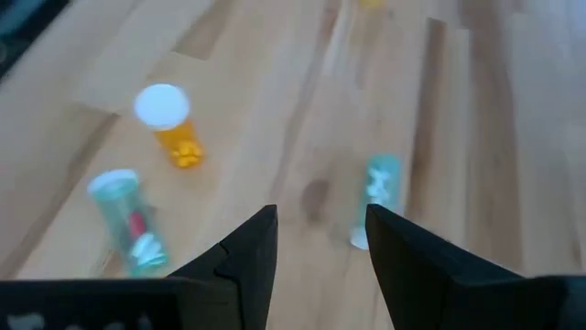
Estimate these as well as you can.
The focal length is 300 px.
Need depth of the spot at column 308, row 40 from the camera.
27.1 cm
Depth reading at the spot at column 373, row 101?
25.0 cm
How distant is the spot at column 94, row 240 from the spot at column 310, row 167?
14.7 cm
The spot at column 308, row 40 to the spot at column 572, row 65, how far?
26.6 cm
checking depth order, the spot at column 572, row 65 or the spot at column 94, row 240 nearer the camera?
the spot at column 94, row 240
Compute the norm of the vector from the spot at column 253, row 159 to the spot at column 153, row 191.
7.0 cm
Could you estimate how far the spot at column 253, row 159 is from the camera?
21.6 cm
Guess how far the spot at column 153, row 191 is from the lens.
19.9 cm
